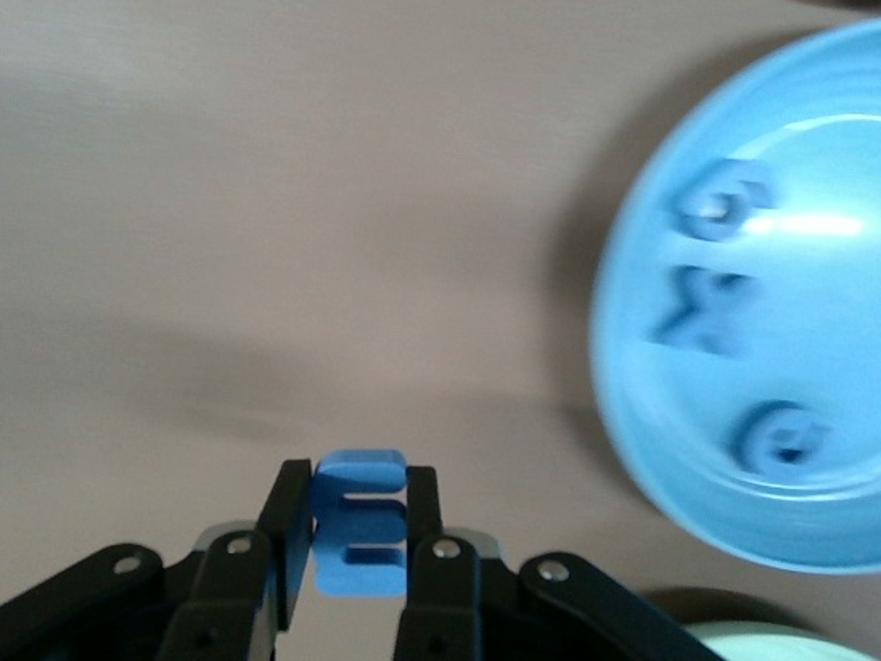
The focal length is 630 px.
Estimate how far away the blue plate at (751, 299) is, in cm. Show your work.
Physical size ≈ 17.5 cm
Opposite edges: (749, 68), (749, 558)
Size in the image = 558 - 68 = 490 px
Distance from the camera = focal length × physical size / size in the image = 630 × 17.5 / 490 = 22.5 cm
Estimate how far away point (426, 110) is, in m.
0.222
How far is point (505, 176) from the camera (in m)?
0.227
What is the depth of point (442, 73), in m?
0.219
